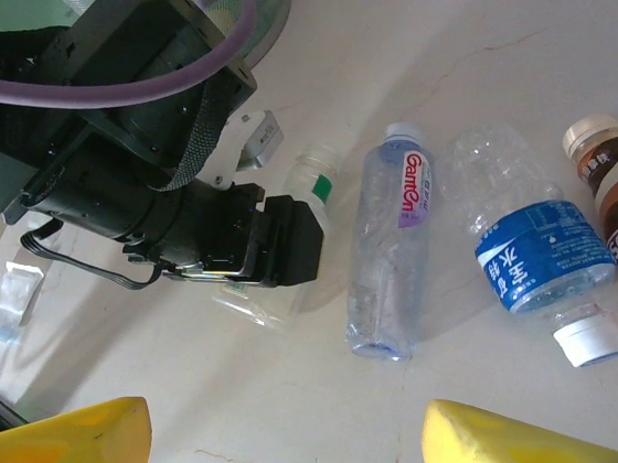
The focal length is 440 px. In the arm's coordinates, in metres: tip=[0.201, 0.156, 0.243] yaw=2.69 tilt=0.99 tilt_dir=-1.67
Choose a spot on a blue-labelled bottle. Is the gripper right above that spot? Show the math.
Blue-labelled bottle: pixel (542, 259)
Spot straight below the gripper: (449, 450)
Error right in the image: about 0.072 m
Error up in the image: about 0.095 m
Image right, in the arm's axes = (cos(yaw), sin(yaw)) = (cos(2.69), sin(2.69)) = (-0.900, 0.436)
Image up, in the arm's axes = (-sin(yaw), cos(yaw)) = (-0.436, -0.900)
Move = error right * image right + error up * image up = 0.072 * (-0.900, 0.436) + 0.095 * (-0.436, -0.900) = (-0.106, -0.054) m
Target = tip + move = (0.201, 0.156) + (-0.106, -0.054) = (0.095, 0.102) m
Distance to move = sqrt((-0.106)^2 + (-0.054)^2) = 0.119 m
Lined up (within 0.02 m)? 0.119 >= 0.02, so no
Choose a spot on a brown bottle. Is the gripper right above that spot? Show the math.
Brown bottle: pixel (608, 182)
Spot straight below the gripper: (449, 450)
Error right in the image: about 0.120 m
Error up in the image: about 0.147 m
Image right, in the arm's axes = (cos(yaw), sin(yaw)) = (cos(2.69), sin(2.69)) = (-0.900, 0.436)
Image up, in the arm's axes = (-sin(yaw), cos(yaw)) = (-0.436, -0.900)
Move = error right * image right + error up * image up = 0.120 * (-0.900, 0.436) + 0.147 * (-0.436, -0.900) = (-0.172, -0.080) m
Target = tip + move = (0.201, 0.156) + (-0.172, -0.080) = (0.029, 0.076) m
Distance to move = sqrt((-0.172)^2 + (-0.080)^2) = 0.190 m
Lined up (within 0.02 m)? 0.190 >= 0.02, so no
